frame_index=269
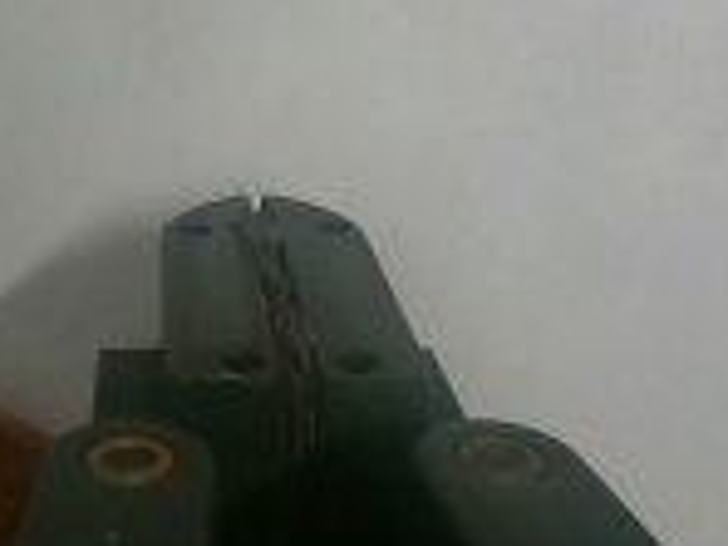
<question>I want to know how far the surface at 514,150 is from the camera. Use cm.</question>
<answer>Approx. 12.6 cm.</answer>
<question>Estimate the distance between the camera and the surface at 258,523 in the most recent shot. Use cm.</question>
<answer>Approx. 7.6 cm.</answer>
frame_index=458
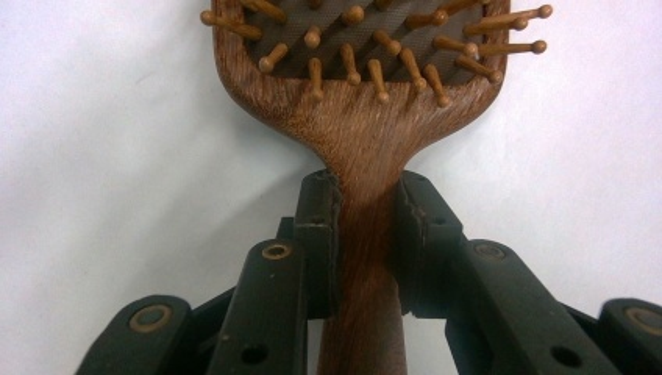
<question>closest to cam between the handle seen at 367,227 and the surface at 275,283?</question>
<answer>The surface at 275,283.</answer>
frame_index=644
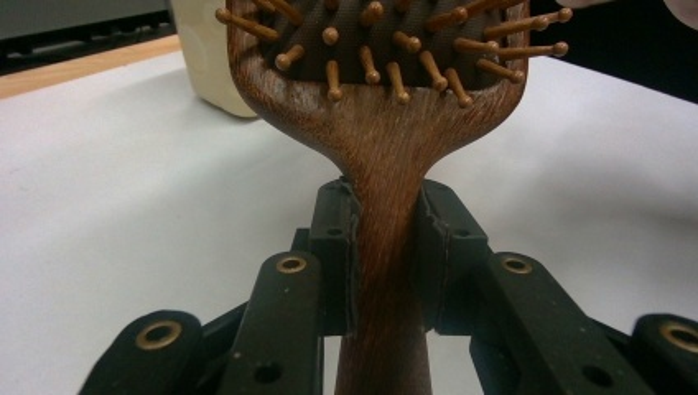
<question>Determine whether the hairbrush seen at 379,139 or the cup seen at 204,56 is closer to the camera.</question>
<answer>The hairbrush.</answer>
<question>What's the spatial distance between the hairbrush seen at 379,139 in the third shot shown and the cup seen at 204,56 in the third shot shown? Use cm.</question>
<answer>Approx. 23.7 cm.</answer>
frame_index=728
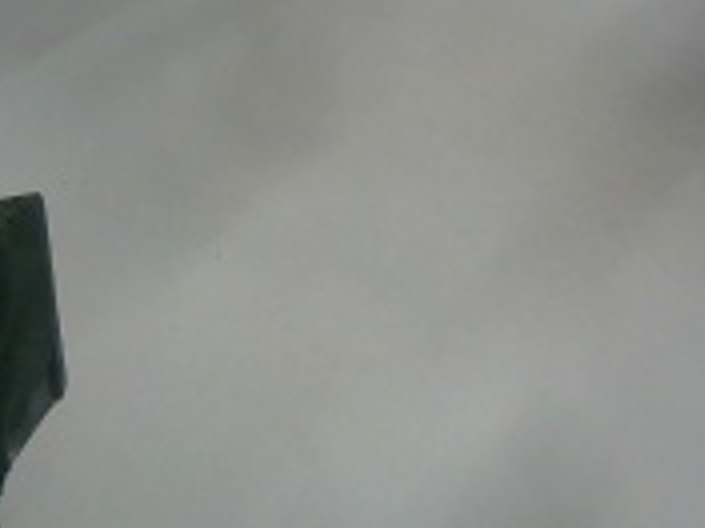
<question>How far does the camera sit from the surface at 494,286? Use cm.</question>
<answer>Approx. 20.9 cm.</answer>
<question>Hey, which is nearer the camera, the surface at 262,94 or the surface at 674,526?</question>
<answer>The surface at 674,526.</answer>
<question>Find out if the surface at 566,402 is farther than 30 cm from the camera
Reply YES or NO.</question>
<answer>NO.</answer>
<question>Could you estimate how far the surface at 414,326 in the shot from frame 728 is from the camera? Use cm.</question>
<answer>Approx. 19.9 cm.</answer>
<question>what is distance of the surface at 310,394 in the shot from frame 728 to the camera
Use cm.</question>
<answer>Approx. 18.3 cm.</answer>
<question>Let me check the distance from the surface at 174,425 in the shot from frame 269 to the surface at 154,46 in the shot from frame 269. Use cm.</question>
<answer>Approx. 5.4 cm.</answer>
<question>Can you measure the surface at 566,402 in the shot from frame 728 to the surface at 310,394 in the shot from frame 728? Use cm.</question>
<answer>Approx. 5.6 cm.</answer>
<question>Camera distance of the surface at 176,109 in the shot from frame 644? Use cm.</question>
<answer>Approx. 31.2 cm.</answer>
